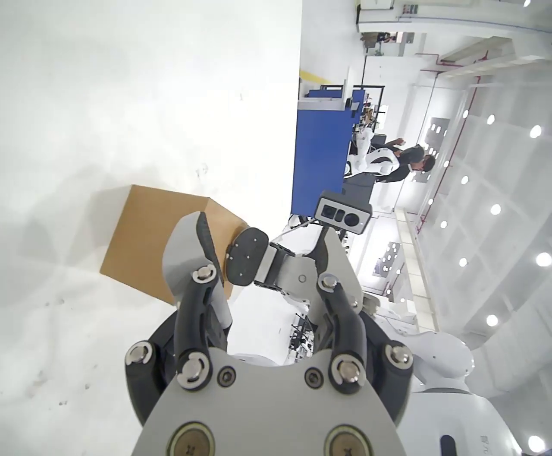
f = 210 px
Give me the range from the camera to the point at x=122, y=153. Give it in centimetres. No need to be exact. ~16 centimetres
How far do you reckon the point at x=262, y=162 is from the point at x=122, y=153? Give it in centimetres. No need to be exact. ~29 centimetres
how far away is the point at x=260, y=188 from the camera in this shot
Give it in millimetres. ~433 millimetres
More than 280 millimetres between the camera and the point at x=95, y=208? no
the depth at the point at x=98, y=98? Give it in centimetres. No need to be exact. ~14 centimetres
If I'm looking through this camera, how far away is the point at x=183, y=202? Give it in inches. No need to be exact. ~6 inches
